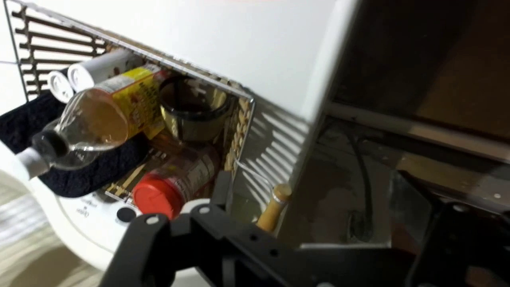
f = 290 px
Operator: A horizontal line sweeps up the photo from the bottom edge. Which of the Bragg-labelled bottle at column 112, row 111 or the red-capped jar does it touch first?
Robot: the red-capped jar
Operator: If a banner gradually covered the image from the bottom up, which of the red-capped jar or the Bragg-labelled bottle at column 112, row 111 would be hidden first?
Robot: the red-capped jar
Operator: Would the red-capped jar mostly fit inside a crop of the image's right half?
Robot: no
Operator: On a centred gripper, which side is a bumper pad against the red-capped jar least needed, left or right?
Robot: right
